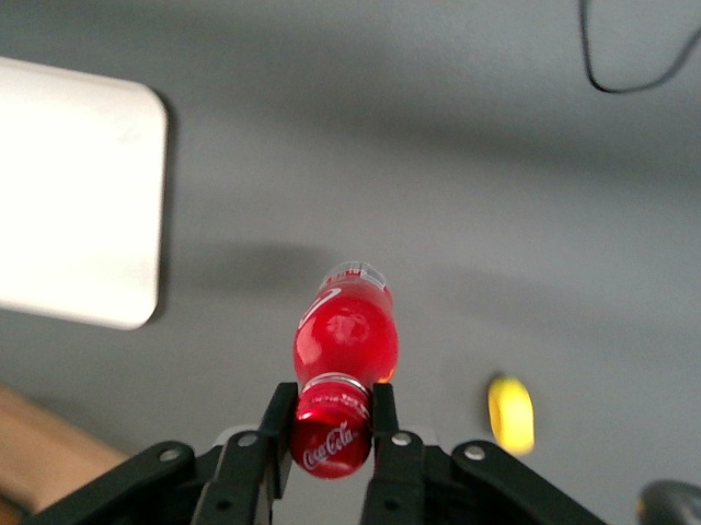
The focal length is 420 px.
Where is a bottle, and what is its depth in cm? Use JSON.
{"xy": [346, 341], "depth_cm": 17.4}
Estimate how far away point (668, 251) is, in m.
0.46
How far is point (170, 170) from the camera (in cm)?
44.7
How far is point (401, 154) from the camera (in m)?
0.44
